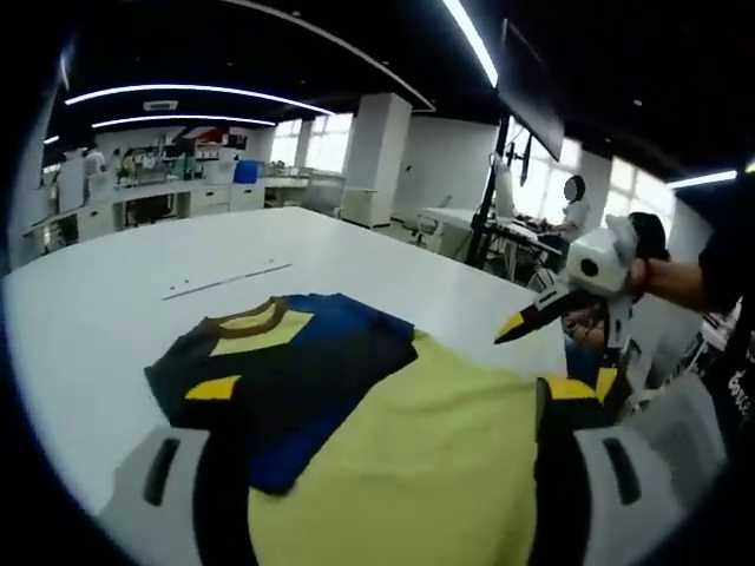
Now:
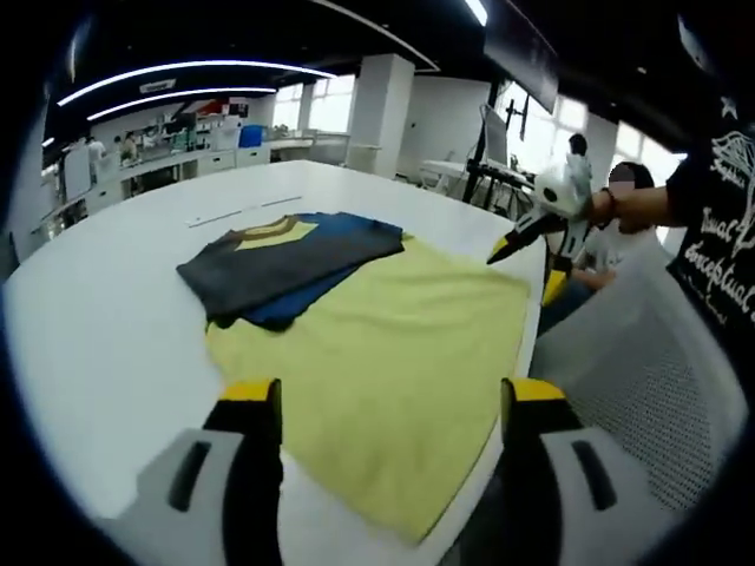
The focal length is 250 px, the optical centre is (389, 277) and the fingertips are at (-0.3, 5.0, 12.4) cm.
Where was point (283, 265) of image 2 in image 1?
[272, 389]
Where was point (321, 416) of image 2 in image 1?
out of view
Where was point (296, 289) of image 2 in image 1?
[292, 431]
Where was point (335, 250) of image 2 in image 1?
[335, 365]
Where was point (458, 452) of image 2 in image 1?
out of view
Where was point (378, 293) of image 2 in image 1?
[389, 431]
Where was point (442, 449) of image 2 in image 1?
out of view
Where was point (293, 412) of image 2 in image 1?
out of view
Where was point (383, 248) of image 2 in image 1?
[393, 358]
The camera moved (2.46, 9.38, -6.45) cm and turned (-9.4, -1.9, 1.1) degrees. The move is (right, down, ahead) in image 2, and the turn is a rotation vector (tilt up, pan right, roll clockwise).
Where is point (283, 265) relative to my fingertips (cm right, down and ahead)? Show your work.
Same point in image 1: (272, 389)
Lens distortion: too large to triangulate
Depth ~ 29.4 cm
Right of the camera ~ -13.3 cm
Down from the camera ~ -1.5 cm
Offset = (right, down, depth) - fingertips = (-13.3, -1.5, 29.4) - (-0.3, 5.0, 12.4) = (-13.0, -6.5, 17.0) cm
Between the fingers? no
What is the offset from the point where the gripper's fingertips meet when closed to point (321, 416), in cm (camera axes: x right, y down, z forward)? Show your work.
Same point in image 1: out of view, so can't triangulate
Depth ~ 15.1 cm
Right of the camera ~ -4.8 cm
Down from the camera ~ 9.8 cm
Offset = (right, down, depth) - fingertips = (-4.8, 9.8, 15.1) - (-0.3, 5.0, 12.4) = (-4.5, 4.8, 2.7) cm
Between the fingers? no
